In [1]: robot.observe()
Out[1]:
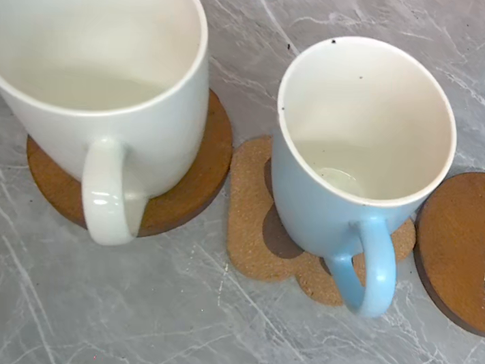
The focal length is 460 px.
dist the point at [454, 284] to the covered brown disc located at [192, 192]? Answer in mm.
The distance is about 169 millimetres.
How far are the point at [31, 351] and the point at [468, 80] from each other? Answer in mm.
Close to 338 millimetres.
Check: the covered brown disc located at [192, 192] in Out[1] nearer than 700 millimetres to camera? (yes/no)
Yes
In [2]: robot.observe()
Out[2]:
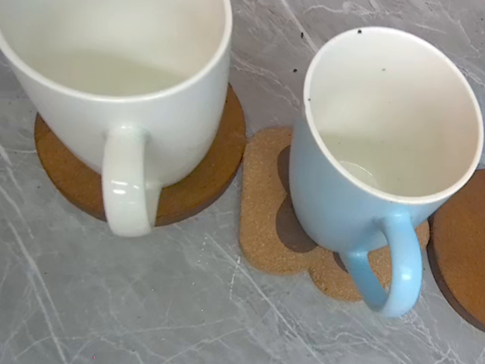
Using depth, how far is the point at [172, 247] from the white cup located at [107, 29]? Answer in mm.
They're about 108 millimetres apart.
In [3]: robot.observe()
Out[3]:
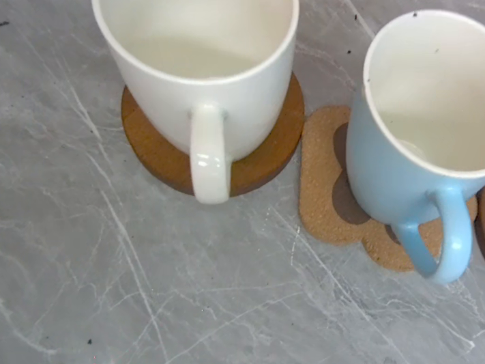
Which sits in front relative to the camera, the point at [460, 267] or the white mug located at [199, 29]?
The point at [460, 267] sits closer.
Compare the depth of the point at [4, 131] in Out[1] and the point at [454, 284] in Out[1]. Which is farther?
The point at [4, 131] in Out[1], it's more distant.
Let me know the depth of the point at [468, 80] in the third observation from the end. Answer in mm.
I'd estimate 353 millimetres.
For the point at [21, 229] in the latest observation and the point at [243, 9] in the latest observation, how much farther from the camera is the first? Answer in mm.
Just about 47 millimetres.
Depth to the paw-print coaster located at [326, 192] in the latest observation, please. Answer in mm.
I'd say 289 millimetres.
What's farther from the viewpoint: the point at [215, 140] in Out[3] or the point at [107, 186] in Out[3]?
The point at [107, 186] in Out[3] is the farther one.
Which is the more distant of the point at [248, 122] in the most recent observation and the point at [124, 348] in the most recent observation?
Probably the point at [124, 348] in the most recent observation.
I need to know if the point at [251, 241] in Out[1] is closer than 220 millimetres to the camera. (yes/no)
No
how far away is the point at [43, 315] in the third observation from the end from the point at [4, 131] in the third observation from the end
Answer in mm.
Best guess: 106 millimetres.
